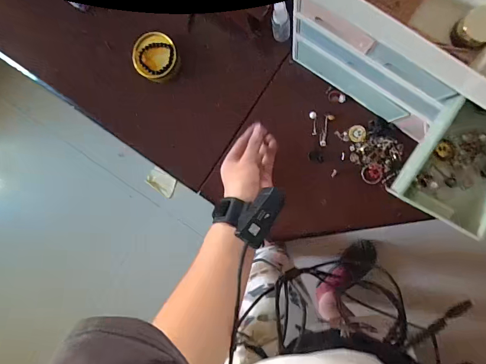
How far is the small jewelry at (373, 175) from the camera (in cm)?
60.5
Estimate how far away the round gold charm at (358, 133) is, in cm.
60.0
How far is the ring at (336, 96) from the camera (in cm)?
59.6
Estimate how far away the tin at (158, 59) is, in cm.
61.4
